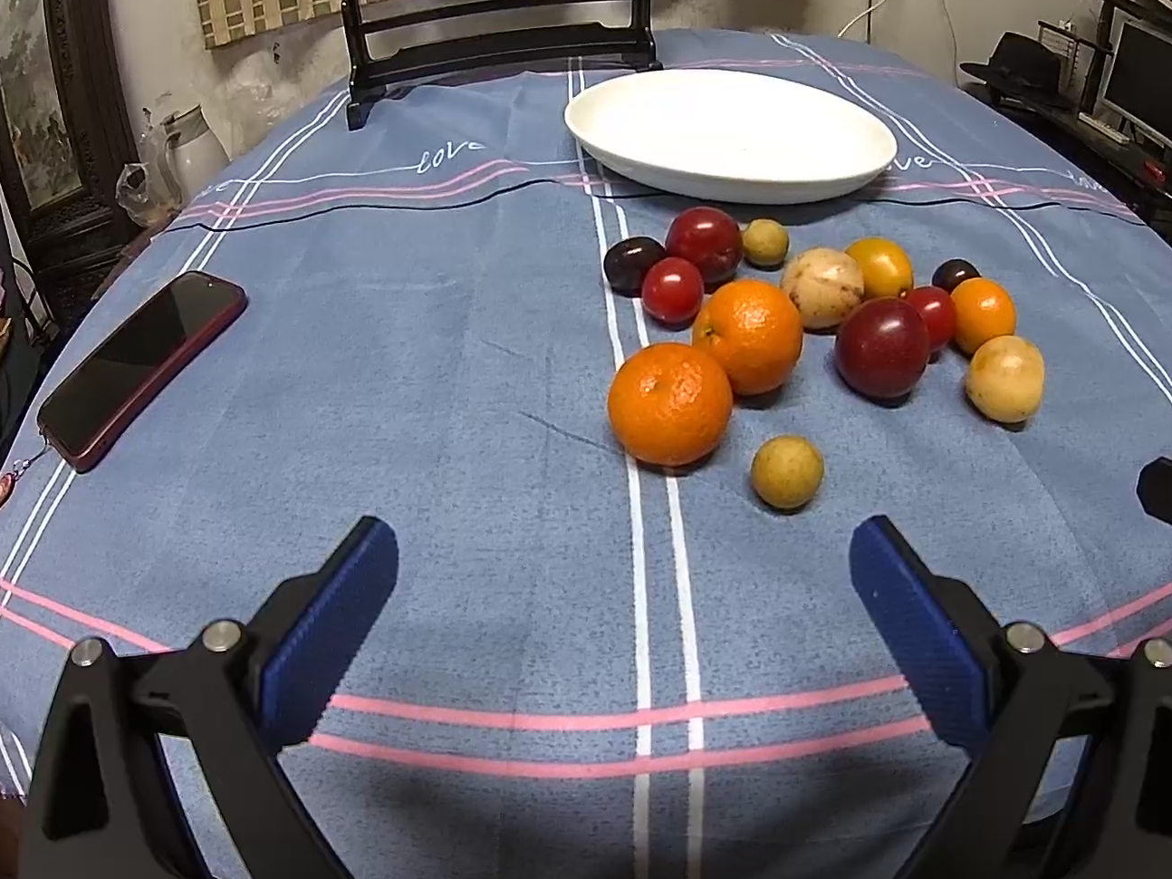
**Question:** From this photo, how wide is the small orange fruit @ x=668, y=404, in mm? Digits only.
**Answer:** 43

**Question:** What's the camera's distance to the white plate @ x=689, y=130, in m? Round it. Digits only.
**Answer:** 0.43

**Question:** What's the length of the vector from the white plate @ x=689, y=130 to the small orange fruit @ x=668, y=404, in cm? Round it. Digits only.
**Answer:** 32

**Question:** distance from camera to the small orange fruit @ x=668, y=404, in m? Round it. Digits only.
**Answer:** 0.18

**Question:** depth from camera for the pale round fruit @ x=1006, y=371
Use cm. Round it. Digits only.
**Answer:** 19

